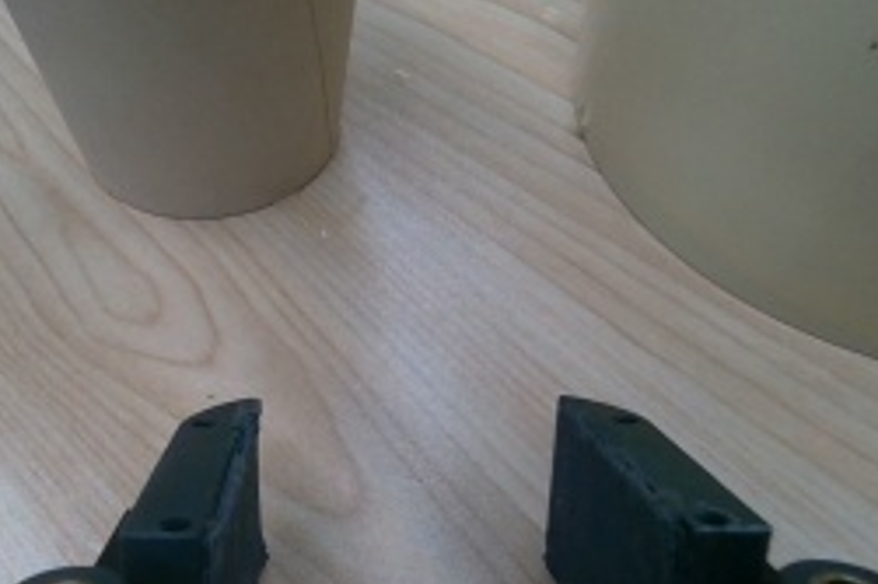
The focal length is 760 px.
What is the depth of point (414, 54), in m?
0.172
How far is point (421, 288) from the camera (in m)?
0.135
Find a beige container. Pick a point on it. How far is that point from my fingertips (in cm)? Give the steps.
Where the fingertips would meet: pixel (401, 449), depth ≈ 11.2 cm
Beige container: pixel (190, 71), depth ≈ 11.6 cm
Forward = object depth - fingertip depth = 11.6 - 11.2 = 0.4 cm
Right of the fingertips ≈ -3.2 cm
Down from the fingertips ≈ -5.8 cm
Total distance = sqrt(forward^2 + right^2 + down^2) = sqrt(0.4^2 + (-3.2)^2 + (-5.8)^2) = 6.6 cm
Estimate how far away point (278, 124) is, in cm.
13.2
